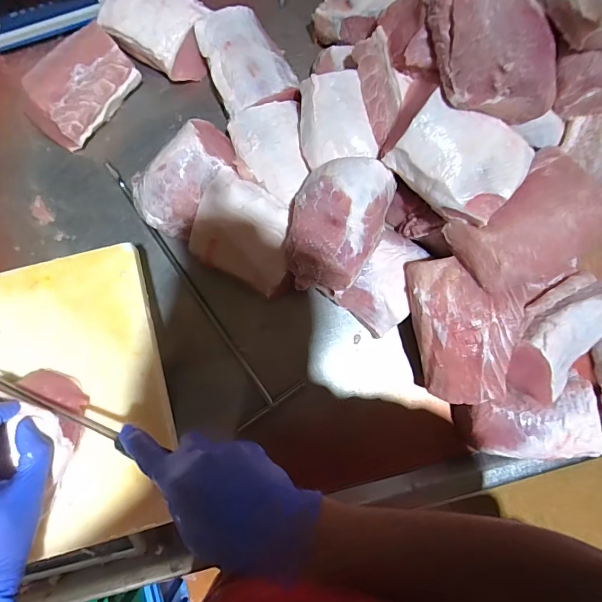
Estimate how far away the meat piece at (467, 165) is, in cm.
49.2
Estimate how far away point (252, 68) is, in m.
0.593
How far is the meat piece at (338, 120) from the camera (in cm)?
54.6
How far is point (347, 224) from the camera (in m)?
0.489
